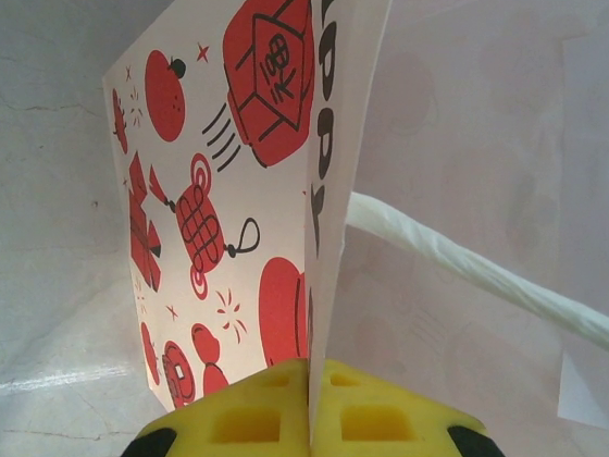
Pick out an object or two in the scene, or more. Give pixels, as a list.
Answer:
- printed wall [236, 175]
- rope handle [486, 279]

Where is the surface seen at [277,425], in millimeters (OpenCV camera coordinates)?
(-4, 31, 68)

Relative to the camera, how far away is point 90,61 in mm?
257

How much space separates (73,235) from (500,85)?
0.249 metres

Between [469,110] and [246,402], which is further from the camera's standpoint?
[469,110]

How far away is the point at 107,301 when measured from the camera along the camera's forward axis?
10.80 inches

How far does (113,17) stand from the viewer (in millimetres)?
262

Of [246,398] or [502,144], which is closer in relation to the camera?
[246,398]

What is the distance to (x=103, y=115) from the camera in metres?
0.262

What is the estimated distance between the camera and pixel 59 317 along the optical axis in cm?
25.9

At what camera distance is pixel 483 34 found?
18.4 cm

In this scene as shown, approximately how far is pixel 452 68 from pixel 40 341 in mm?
271

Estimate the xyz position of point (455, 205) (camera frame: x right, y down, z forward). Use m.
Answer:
(0.070, -0.011, 0.197)

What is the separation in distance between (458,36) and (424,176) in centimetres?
6.3

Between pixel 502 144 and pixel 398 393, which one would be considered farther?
pixel 502 144

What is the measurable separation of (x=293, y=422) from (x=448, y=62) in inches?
6.77

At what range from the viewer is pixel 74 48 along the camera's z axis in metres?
0.252

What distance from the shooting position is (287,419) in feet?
0.218
